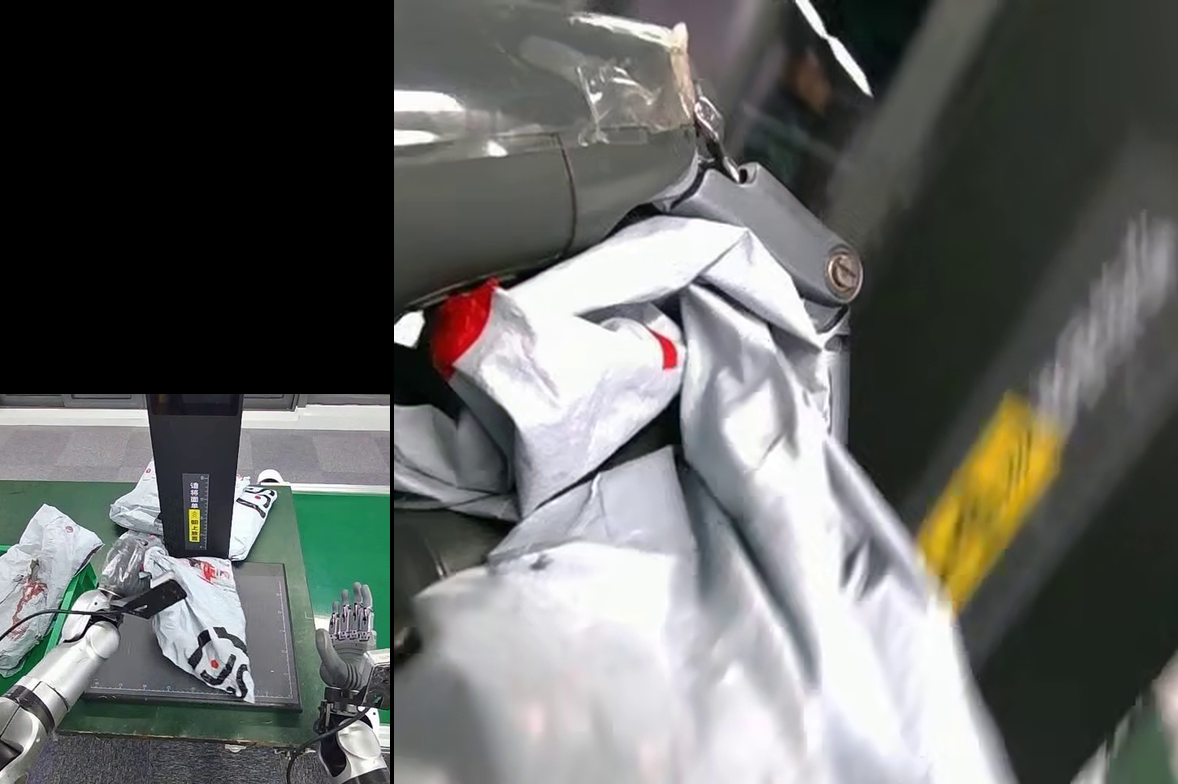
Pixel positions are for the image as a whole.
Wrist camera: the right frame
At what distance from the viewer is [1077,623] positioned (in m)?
0.218

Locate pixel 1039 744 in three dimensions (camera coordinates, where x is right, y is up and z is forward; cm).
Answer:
(8.2, -11.4, 22.7)

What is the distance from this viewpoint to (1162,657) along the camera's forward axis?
0.212 m

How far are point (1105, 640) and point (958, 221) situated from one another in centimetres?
13.7

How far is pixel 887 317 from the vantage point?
0.735ft

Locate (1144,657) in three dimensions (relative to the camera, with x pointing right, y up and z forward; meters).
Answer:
(0.109, -0.081, 0.214)

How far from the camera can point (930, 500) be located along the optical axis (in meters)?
0.227

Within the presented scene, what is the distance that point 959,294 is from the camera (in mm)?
216

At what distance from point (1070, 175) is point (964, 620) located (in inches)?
5.54

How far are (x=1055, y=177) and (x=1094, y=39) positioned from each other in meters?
0.038

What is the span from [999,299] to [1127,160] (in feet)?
0.169

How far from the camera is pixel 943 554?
0.228m

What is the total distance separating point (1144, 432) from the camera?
206mm

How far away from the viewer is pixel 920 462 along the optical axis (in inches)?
8.91
